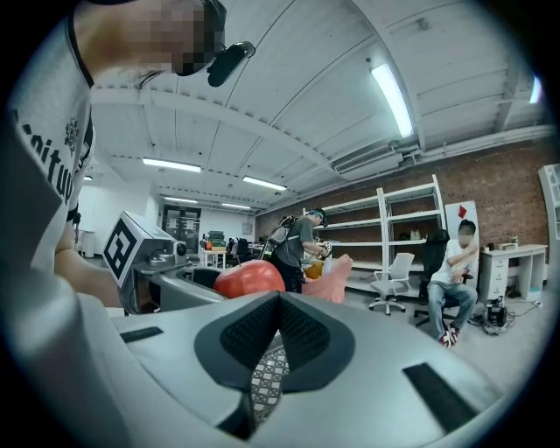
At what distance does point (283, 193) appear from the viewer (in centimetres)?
416.0

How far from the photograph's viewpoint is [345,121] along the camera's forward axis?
146.3cm

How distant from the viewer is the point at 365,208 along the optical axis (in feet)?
8.20

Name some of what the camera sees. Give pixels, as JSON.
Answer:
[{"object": "apple", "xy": [249, 279]}]

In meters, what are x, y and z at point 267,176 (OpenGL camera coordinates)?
(-0.340, 1.148, -3.153)

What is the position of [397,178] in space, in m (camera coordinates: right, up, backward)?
(2.234, 0.858, -1.979)

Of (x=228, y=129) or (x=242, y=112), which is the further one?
(x=228, y=129)

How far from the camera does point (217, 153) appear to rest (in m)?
2.17

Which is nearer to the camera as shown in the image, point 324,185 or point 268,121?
point 268,121

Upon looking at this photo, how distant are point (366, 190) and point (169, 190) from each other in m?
5.54

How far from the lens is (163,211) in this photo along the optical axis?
147.80 inches

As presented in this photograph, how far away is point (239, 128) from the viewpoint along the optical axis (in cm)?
164.0

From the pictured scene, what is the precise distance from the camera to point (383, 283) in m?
1.46

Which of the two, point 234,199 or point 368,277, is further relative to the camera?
point 234,199

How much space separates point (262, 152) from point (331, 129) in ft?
4.05

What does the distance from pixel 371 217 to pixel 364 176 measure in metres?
0.88

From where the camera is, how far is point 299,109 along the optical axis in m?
1.36

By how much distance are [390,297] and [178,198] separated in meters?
5.60
